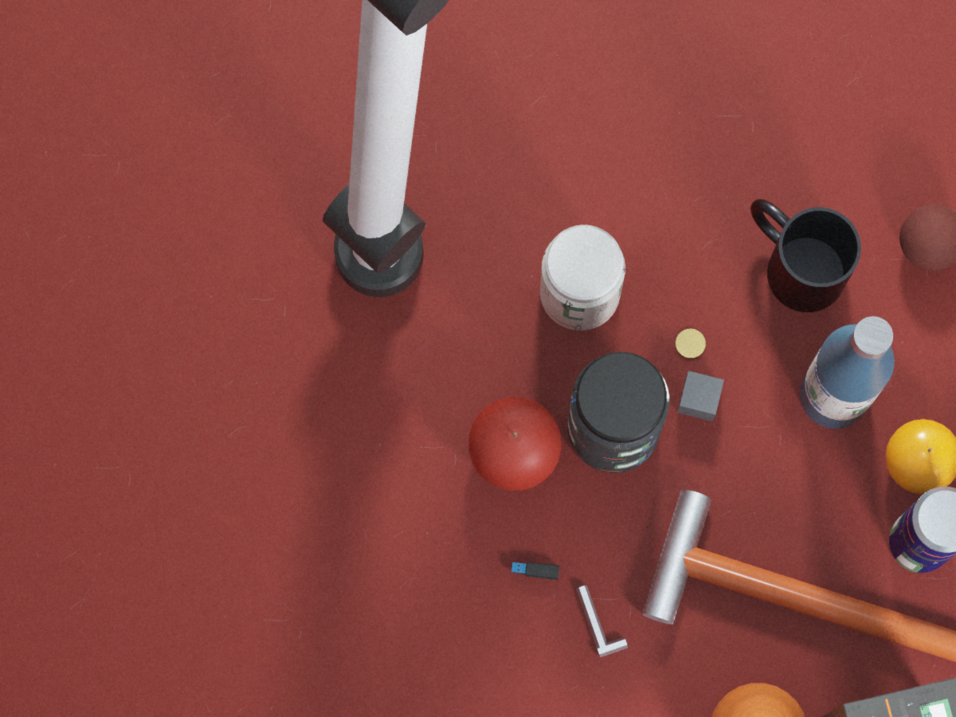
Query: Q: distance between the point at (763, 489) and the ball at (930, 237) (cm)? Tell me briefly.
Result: It's about 25 centimeters.
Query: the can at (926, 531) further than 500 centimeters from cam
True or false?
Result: False
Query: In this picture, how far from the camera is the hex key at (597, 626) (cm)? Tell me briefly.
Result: 217 centimeters.
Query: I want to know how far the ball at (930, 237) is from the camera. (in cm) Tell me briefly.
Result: Estimated at 219 centimeters.
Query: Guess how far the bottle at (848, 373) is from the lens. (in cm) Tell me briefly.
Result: The bottle at (848, 373) sits about 205 centimeters away.
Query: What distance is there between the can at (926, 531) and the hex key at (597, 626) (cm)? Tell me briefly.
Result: Roughly 29 centimeters in a straight line.
